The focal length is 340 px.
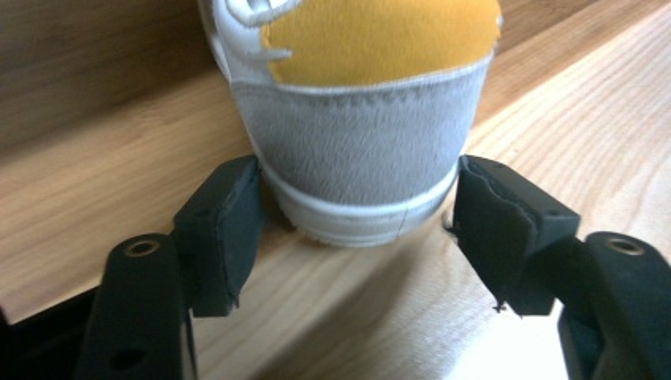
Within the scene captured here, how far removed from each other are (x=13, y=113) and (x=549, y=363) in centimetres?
21.0

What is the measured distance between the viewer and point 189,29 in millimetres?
160

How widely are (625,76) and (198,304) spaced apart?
220mm

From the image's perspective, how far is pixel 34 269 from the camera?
10.6 cm

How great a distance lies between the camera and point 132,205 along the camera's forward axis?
0.12 m

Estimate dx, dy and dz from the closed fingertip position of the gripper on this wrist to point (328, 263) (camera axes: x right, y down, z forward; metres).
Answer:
(-0.007, 0.029, 0.008)

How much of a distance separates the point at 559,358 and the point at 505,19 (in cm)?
16.7

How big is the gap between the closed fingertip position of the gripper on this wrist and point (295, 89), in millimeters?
38

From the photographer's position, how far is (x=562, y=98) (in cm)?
16.2

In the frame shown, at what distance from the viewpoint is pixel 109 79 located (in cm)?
14.3

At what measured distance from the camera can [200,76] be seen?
0.15 m

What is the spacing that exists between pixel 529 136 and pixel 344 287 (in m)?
0.11

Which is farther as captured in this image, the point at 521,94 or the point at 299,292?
the point at 521,94

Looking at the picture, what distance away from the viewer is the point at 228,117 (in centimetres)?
13.9

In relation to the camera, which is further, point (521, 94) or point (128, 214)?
point (521, 94)

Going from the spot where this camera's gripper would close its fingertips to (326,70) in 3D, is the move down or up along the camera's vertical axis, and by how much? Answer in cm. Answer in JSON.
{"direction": "up", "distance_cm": 2.1}

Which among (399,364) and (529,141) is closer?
(399,364)

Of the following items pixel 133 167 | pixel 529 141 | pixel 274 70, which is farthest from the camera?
pixel 529 141

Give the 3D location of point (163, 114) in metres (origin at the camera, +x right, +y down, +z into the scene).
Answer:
(-0.069, -0.030, 0.137)

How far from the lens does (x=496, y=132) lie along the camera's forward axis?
0.491ft

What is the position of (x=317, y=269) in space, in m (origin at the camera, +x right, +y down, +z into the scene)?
(-0.006, 0.027, 0.115)

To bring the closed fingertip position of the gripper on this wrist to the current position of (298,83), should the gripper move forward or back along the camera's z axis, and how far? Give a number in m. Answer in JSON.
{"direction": "back", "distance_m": 0.031}

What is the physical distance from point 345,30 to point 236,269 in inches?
2.30

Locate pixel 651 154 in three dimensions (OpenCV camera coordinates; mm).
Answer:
(140, -16, 152)

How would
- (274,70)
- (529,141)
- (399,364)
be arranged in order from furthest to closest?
(529,141), (399,364), (274,70)

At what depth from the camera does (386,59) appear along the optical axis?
0.07 m

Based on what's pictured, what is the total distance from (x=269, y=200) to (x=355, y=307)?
44mm
